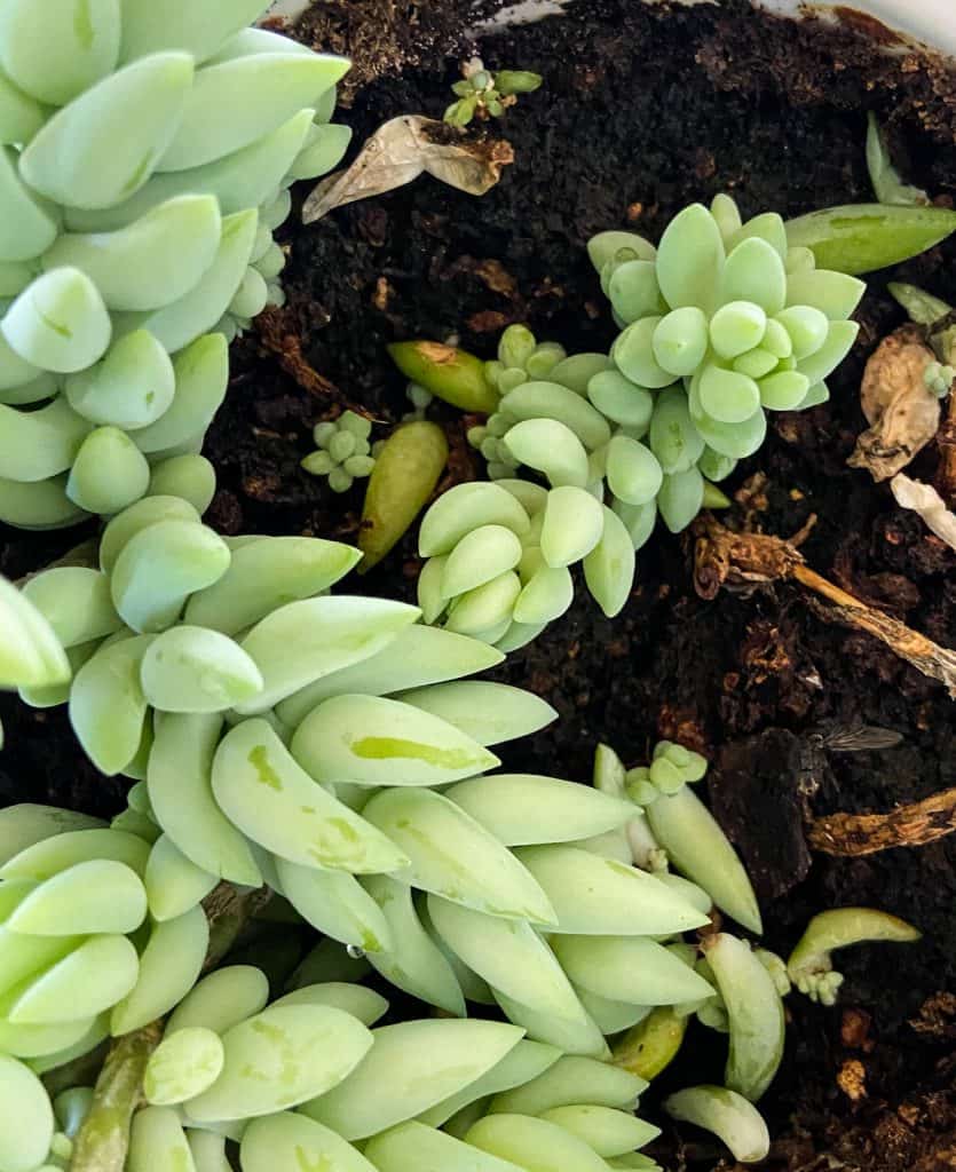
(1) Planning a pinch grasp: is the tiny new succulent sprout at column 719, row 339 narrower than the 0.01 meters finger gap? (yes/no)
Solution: No.
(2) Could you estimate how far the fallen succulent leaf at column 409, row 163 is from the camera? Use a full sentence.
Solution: The distance between the lens and the fallen succulent leaf at column 409, row 163 is 0.207 meters.
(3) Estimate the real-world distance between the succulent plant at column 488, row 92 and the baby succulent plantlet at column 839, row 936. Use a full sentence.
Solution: The distance of the succulent plant at column 488, row 92 from the baby succulent plantlet at column 839, row 936 is about 0.106 meters.
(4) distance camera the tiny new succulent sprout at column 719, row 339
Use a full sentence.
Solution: The distance from the camera to the tiny new succulent sprout at column 719, row 339 is 0.181 meters.
